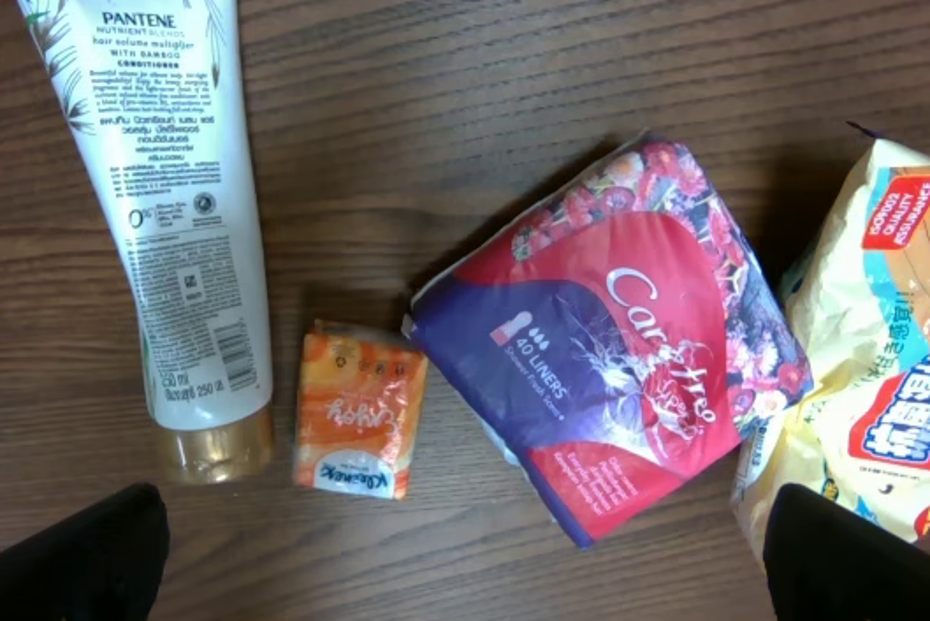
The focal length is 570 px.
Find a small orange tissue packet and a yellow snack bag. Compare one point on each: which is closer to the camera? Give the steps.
Small orange tissue packet: pixel (359, 417), depth ~ 24.5 cm
Yellow snack bag: pixel (902, 349), depth ~ 21.7 cm
Depths: 21.7 < 24.5
Answer: yellow snack bag
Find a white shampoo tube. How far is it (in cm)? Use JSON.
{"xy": [173, 226], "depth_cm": 20.5}
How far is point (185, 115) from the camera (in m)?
0.20
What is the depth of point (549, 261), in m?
0.20
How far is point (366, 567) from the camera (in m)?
0.31
